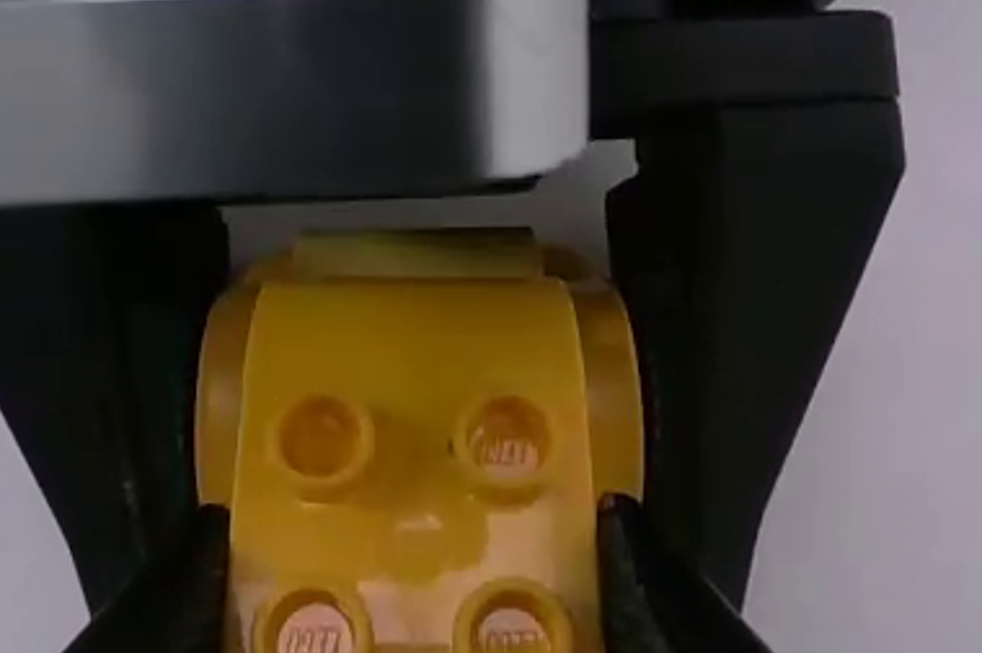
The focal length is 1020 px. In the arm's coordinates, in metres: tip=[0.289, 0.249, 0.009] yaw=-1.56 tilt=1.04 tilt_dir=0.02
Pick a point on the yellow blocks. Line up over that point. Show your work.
Yellow blocks: at (419, 553)
Spot straight below the gripper: (411, 561)
Gap right in the picture ≈ 0.001 m
Gap up in the picture ≈ -0.002 m
Picture right, in the arm's axes = (cos(yaw), sin(yaw)) = (cos(-1.56), sin(-1.56)) = (0.011, -1.000)
Picture up, in the arm's axes = (-sin(yaw), cos(yaw)) = (1.000, 0.011)
Move = gap right × picture right + gap up × picture up = 0.001 × (0.011, -1.000) + (-0.002) × (1.000, 0.011) = (-0.002, -0.001) m
Goal = tip + move = (0.289, 0.249) + (-0.002, -0.001) = (0.287, 0.248) m
Distance to move = √((-0.002)² + (-0.001)²) = 0.002 m
Lined up before the move (within 0.02 m)? 0.002 < 0.02, so yes
